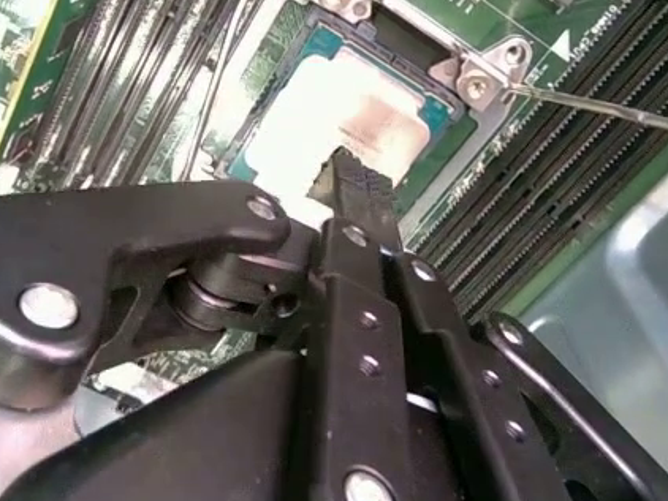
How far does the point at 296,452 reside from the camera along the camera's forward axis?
0.225 ft

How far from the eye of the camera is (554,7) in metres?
0.17

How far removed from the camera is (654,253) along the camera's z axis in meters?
0.19

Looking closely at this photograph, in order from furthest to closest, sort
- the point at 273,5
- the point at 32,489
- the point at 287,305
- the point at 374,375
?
1. the point at 273,5
2. the point at 287,305
3. the point at 374,375
4. the point at 32,489

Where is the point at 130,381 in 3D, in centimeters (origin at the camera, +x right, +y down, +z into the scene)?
(-7.9, 5.1, 24.0)

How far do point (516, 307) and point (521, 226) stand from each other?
1.30 inches

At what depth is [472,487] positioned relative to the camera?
8.0 centimetres

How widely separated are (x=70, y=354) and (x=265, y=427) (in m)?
0.02

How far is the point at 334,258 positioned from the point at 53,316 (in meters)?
0.05

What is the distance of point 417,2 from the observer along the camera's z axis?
6.57 inches

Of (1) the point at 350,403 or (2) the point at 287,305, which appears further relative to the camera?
(2) the point at 287,305

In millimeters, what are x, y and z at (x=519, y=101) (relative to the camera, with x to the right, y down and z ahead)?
(53, -43, 182)

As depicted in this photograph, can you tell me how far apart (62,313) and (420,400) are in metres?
0.05

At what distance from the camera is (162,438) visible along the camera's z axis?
6.4cm

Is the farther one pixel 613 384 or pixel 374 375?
pixel 613 384

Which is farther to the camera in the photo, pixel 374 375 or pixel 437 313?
pixel 437 313

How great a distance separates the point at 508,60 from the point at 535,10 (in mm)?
15

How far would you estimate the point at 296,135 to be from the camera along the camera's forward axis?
17.8 centimetres

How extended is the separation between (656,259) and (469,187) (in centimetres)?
5.8

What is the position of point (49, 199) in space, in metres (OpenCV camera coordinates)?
(-0.039, -0.007, 0.083)

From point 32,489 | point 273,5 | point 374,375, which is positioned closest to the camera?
point 32,489

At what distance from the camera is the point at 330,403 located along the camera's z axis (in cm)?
7.2

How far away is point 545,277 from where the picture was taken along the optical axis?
0.21 meters
